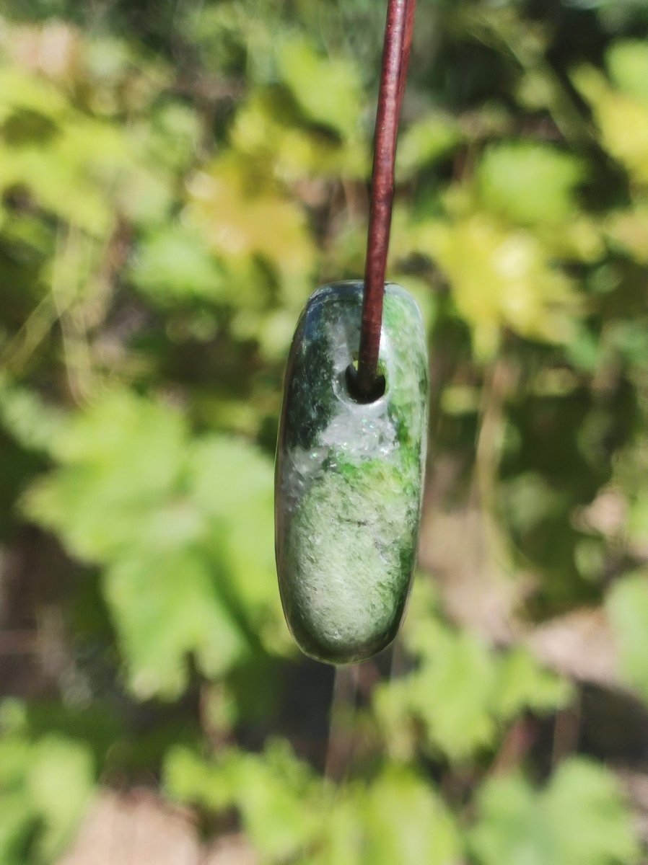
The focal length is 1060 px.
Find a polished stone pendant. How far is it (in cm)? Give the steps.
Position in the image: (350, 476)
Opposite edges: (340, 661), (361, 282)
Apparent span = √((361 - 340)² + (661 - 282)²) = 380 px
True span ≈ 4.0 cm
Distance = focal length · true span / apparent span = 1060 · 4.0 / 380 = 11.2 cm
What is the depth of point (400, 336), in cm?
11.0
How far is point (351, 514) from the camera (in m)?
0.112
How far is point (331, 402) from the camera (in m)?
0.109
